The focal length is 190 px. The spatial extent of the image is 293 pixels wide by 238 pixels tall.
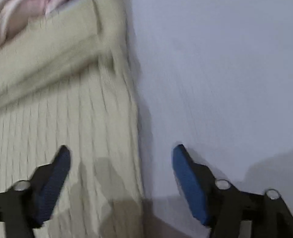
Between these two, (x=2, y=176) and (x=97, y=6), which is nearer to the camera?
(x=2, y=176)

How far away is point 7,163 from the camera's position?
0.454 feet

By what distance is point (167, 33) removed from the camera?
14.3cm

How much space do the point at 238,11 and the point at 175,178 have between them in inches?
6.02

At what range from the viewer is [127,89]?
13.1cm

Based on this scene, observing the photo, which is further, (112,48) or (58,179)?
(112,48)

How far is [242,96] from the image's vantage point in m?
0.110

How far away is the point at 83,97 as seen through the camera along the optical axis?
0.141 m

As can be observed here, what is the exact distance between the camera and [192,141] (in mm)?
105

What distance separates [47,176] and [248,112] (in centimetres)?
11.8

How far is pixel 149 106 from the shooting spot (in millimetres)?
121

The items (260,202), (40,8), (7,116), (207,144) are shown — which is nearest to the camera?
(260,202)

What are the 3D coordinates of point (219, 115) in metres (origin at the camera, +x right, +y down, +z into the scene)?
(0.046, -0.001, 0.110)

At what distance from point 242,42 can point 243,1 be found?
0.062 meters

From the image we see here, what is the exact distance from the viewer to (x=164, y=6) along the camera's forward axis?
0.522 ft

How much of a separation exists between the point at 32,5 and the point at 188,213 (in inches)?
14.68

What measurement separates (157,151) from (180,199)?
3.1 centimetres

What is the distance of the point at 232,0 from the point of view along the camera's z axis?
14.6 cm

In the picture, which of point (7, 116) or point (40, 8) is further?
point (40, 8)

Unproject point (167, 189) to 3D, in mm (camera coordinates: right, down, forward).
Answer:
(12, 39, 97)

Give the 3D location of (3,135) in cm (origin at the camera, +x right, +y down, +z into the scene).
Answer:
(-15.1, 2.1, 15.7)

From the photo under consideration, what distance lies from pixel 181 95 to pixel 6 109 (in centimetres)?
19.1

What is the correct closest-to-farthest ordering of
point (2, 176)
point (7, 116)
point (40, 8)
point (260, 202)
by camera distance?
1. point (260, 202)
2. point (2, 176)
3. point (7, 116)
4. point (40, 8)
